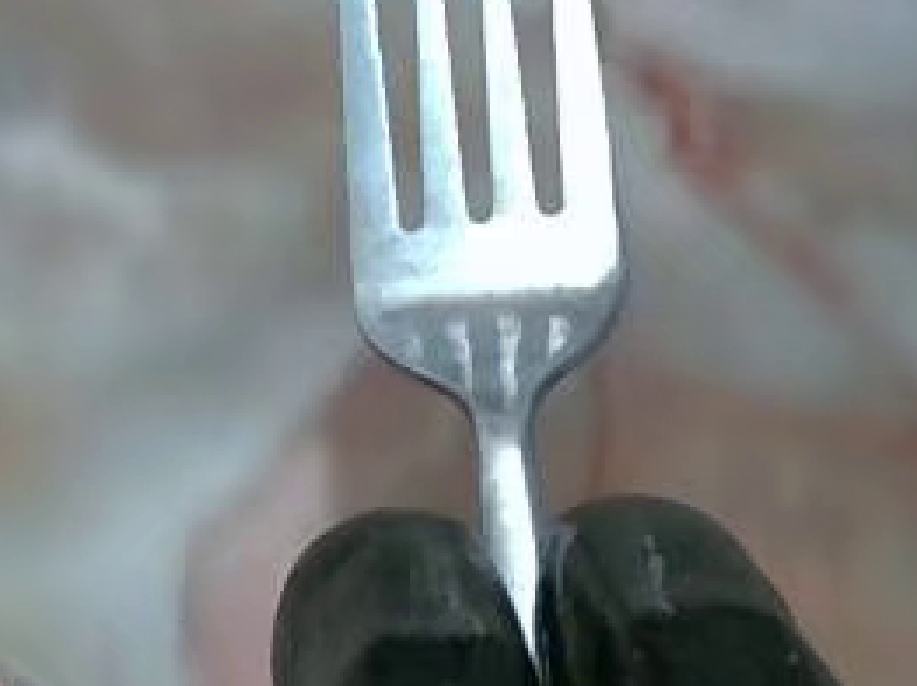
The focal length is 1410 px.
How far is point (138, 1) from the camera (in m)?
0.21
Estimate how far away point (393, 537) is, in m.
0.10
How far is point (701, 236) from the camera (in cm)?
18.5
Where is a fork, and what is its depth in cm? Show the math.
Pixel: (488, 302)
Edges: (350, 250), (618, 228)
Size in pixels = sqrt((618 - 350)^2 + (250 - 228)^2) = 269 px
True size: about 2.5 cm
Depth = focal length * true size / size in pixels = 1410 * 2.5 / 269 = 13.1 cm
